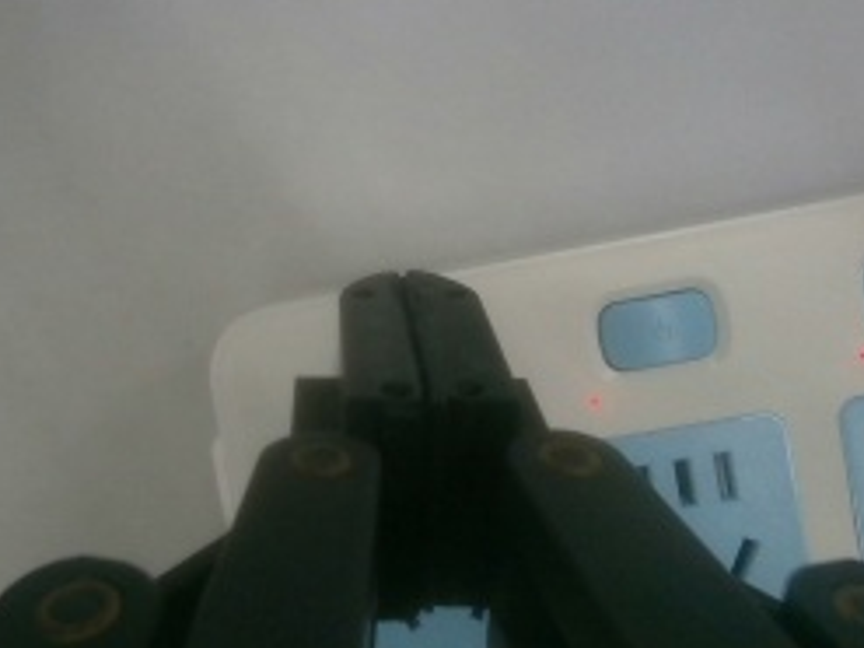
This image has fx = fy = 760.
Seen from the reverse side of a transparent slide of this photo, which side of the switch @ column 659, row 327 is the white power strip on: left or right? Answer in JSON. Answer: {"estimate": "left"}
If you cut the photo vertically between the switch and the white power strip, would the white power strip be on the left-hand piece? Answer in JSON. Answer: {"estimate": "no"}
